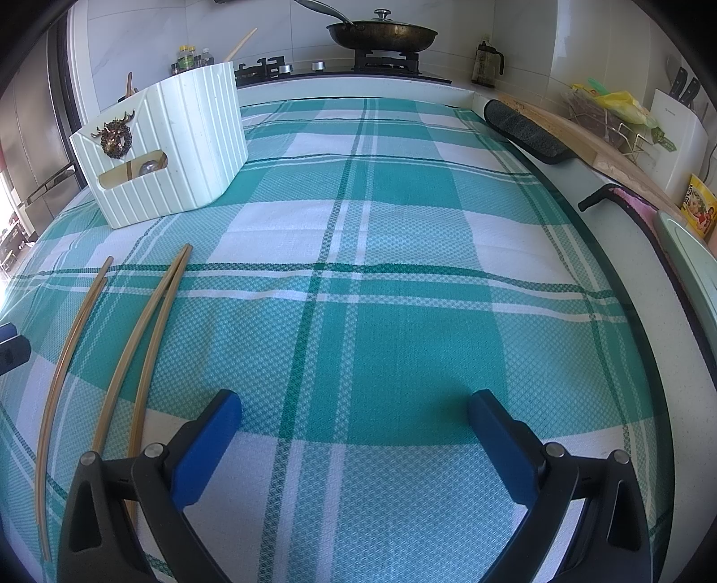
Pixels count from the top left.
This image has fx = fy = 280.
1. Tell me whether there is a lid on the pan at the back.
Yes, the pan on the stove has a lid on it.
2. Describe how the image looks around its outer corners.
Darkened, with wide-angle distortion.
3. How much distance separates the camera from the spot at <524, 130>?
Around 245 millimetres.
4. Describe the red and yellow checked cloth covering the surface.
The checked cloth is actually teal green and white, not red and yellow.
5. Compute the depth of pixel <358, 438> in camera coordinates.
The depth is 102 millimetres.
